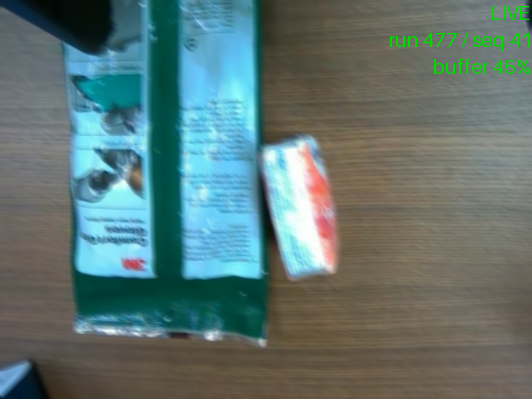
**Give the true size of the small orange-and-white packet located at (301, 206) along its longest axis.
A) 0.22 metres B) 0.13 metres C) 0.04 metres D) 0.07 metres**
D) 0.07 metres

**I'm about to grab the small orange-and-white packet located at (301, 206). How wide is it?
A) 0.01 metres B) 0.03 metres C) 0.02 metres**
B) 0.03 metres

